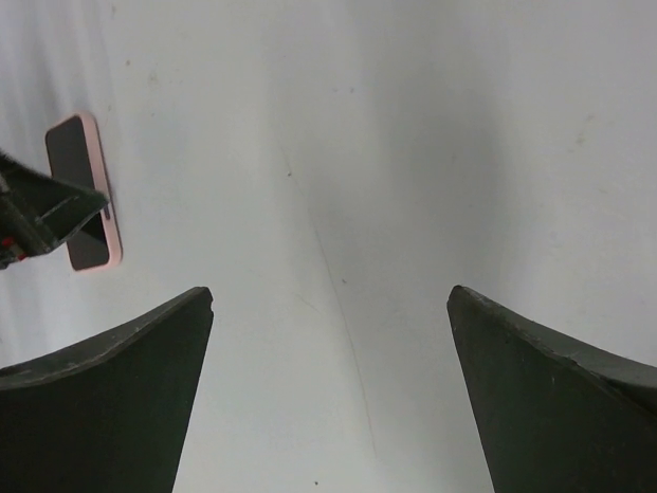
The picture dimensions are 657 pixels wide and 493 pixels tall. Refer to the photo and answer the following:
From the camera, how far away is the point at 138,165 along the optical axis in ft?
1.24

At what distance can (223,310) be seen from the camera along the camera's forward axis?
34.7 cm

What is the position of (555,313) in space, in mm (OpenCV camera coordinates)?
(127, 38, 228)

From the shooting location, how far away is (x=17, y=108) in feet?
1.50

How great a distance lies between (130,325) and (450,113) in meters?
0.21

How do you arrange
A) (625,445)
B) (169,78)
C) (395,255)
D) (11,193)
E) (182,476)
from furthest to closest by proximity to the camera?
1. (182,476)
2. (169,78)
3. (11,193)
4. (395,255)
5. (625,445)

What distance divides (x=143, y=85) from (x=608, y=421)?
0.40 metres

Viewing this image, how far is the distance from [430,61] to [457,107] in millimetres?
33

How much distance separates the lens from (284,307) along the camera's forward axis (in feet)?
1.04

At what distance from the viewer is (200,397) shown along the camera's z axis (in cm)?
37.3

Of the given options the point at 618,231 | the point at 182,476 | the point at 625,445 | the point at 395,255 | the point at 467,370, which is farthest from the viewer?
the point at 182,476

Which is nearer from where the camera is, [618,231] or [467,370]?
[467,370]

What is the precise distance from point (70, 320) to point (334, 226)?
348 millimetres

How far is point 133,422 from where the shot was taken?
93 millimetres

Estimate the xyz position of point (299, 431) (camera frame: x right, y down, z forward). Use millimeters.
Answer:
(-22, 145, 323)

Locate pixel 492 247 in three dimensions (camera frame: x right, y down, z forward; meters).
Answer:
(0.096, 0.000, 0.241)

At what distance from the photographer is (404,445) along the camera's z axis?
282mm

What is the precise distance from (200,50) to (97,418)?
0.32 metres

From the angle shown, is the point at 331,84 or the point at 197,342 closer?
the point at 197,342

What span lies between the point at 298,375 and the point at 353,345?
5.6 centimetres

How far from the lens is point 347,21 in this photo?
0.27 metres

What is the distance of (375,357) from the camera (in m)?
0.28

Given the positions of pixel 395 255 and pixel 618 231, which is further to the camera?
pixel 395 255
